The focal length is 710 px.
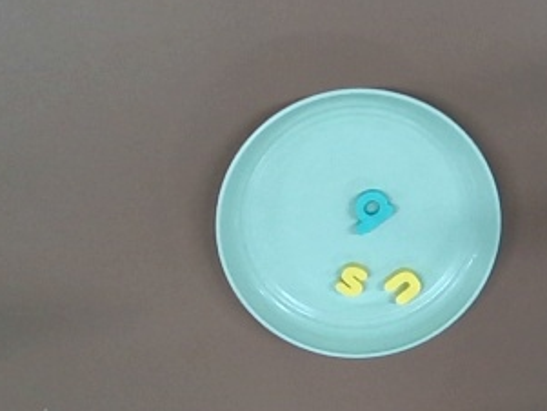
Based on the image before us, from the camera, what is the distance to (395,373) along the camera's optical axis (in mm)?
548

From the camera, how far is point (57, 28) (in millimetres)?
487

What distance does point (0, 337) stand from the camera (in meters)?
0.562

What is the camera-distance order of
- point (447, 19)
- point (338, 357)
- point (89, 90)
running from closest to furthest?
point (447, 19) < point (89, 90) < point (338, 357)

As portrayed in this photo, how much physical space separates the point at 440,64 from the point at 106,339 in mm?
321

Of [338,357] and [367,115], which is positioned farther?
[338,357]

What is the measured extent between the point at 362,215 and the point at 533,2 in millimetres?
183

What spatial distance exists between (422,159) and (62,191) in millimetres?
252

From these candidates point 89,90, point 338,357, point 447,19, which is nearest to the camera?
point 447,19

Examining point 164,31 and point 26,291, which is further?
point 26,291

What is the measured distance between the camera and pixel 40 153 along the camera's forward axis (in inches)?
20.24

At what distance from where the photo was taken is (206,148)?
50.4 cm

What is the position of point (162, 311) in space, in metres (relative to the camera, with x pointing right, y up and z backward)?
(-0.082, -0.081, -0.545)

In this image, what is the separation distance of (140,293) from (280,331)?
0.109 m

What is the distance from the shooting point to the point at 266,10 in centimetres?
47.2

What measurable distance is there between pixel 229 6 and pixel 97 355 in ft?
0.918

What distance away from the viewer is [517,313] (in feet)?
1.717

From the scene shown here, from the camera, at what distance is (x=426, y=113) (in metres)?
0.462

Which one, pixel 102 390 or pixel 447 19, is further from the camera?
pixel 102 390

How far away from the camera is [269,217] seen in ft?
1.677

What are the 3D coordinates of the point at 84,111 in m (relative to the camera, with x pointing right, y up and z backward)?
(-0.123, 0.061, -0.502)

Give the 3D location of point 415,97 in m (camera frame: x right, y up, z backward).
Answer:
(0.097, 0.074, -0.480)

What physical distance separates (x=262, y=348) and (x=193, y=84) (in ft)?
0.669
